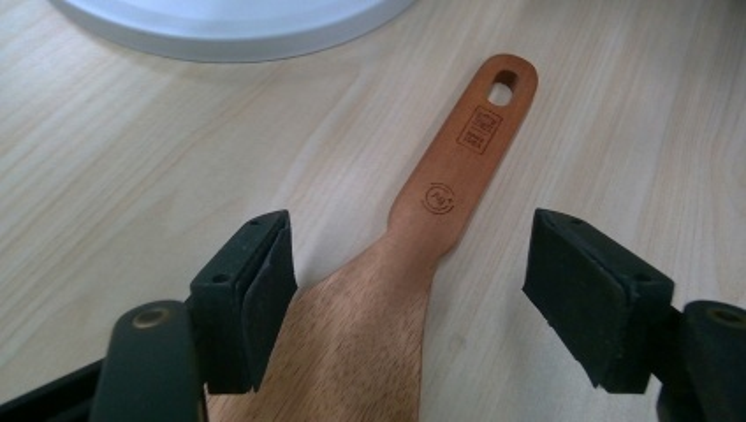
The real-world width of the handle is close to 2.4cm.
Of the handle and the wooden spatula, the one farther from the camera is the handle.
